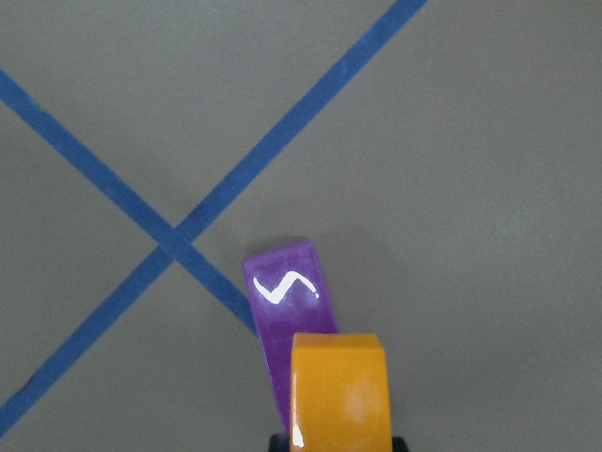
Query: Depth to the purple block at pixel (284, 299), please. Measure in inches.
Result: 6.9 inches.
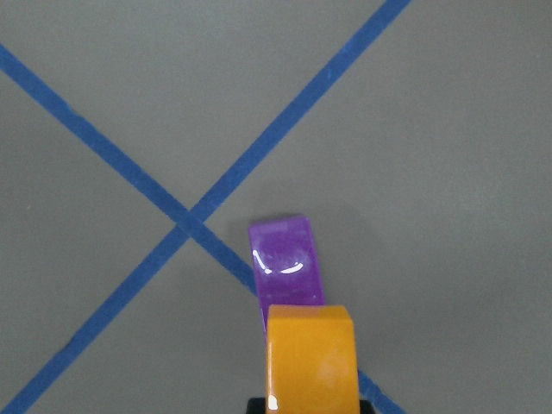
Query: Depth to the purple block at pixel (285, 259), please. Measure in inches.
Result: 7.6 inches.
